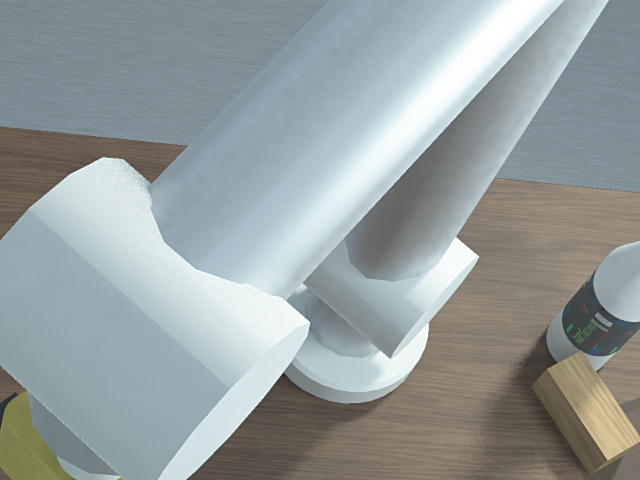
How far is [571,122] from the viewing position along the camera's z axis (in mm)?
2397

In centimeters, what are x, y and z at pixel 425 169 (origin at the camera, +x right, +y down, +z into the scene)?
(7.0, -4.7, 93.1)

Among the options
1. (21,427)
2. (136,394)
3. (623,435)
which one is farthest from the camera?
(623,435)

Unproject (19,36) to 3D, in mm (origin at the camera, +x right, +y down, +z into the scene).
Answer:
(-482, -326, 2254)

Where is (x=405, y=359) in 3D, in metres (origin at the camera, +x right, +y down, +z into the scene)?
(0.072, 0.101, 1.189)

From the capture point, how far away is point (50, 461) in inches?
28.41

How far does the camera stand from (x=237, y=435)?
1.166 meters

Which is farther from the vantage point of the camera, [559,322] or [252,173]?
[559,322]

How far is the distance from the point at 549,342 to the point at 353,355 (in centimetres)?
19.5

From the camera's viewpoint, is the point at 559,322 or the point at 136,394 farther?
the point at 559,322

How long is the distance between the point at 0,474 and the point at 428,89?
2.047ft

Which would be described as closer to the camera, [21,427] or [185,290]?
[185,290]

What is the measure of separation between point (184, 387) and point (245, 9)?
6.074ft

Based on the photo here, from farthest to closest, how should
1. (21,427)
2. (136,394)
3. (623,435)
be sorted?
(623,435)
(21,427)
(136,394)

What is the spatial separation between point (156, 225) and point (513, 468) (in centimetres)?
67.3

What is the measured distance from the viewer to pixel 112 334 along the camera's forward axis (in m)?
0.579

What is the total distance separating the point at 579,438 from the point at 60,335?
713 millimetres

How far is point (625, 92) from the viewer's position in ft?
8.038

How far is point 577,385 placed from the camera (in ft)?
3.948

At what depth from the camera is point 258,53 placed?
2.332m

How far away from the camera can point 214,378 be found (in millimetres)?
572

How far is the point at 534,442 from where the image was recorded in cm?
121.7

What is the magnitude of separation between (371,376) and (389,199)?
24.3 cm
